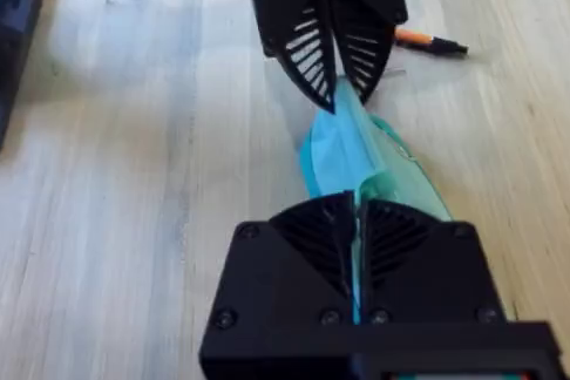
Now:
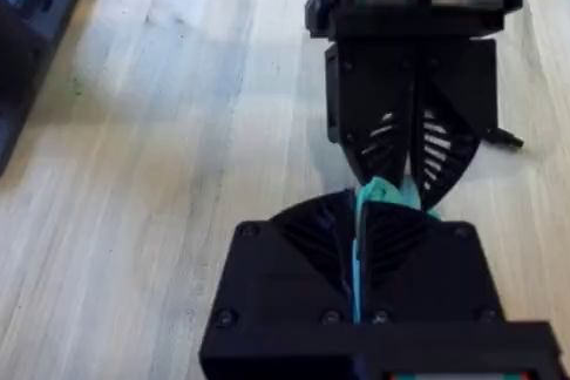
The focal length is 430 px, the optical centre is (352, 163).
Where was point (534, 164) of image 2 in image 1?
[481, 67]
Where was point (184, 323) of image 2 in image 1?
[175, 247]
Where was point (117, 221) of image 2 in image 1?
[105, 173]
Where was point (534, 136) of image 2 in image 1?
[479, 42]
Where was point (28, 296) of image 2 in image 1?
[38, 244]
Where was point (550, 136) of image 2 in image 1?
[495, 40]
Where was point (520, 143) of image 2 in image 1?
[464, 50]
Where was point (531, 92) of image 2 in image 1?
[473, 3]
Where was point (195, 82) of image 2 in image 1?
[158, 47]
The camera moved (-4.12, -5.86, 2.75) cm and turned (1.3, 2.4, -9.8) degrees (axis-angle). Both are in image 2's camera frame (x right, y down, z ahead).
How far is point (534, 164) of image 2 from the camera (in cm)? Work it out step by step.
Same point in image 1: (481, 67)
Lens distortion: small
With the camera's turn undone = (481, 67) rotated by (-1.3, -2.4, 9.8) degrees = (475, 100)
Disparity in y = 100 - 164 = -64 px
Pixels from centre = 100 - 163 = -63 px
Depth = (focal length · move down - pixels from centre · move ahead) / disparity = (430 · (-5.86) - (-63) · 2.75) / (-64) = (-2519.8 - (-173.25)) / (-64) = -2346.55 / (-64) = 36.7 cm
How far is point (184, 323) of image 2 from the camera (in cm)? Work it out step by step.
Same point in image 1: (175, 247)
Lens distortion: small
With the camera's turn undone = (175, 247) rotated by (-1.3, -2.4, 9.8) degrees = (140, 225)
Disparity in y = 225 - 323 = -98 px
Pixels from centre = 225 - 163 = 62 px
Depth = (focal length · move down - pixels from centre · move ahead) / disparity = (430 · (-5.86) - 62 · 2.75) / (-98) = (-2519.8 - 170.5) / (-98) = -2690.3 / (-98) = 27.5 cm
